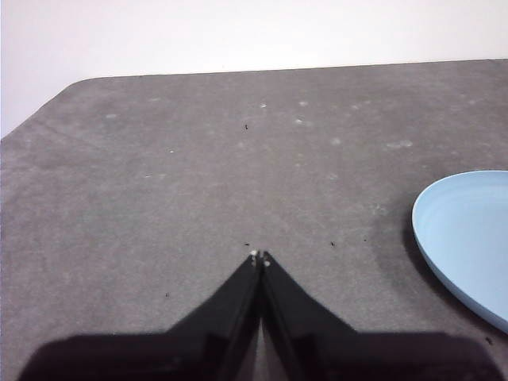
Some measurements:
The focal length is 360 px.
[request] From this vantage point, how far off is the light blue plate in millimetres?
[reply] 320
